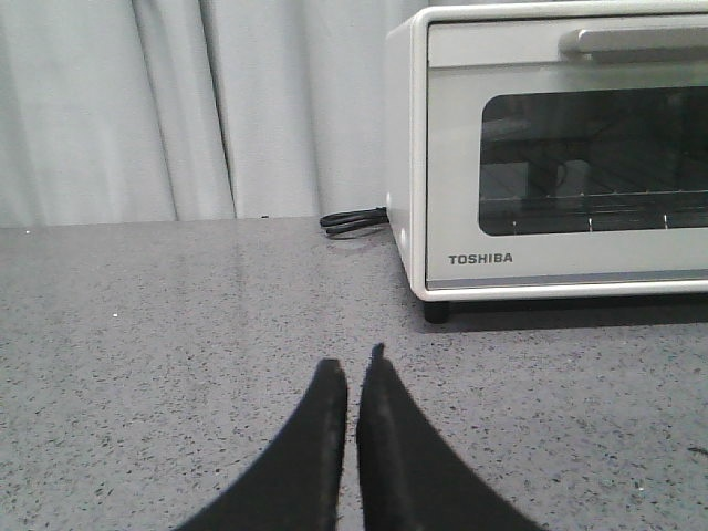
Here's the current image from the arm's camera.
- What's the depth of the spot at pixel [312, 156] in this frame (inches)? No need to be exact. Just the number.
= 26
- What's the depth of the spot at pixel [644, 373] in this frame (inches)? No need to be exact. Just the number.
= 12
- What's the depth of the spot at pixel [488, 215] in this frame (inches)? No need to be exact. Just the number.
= 13
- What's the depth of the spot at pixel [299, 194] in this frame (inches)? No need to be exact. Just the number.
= 27
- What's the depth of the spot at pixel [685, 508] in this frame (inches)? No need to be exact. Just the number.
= 9
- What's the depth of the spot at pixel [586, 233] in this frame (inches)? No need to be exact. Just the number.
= 14
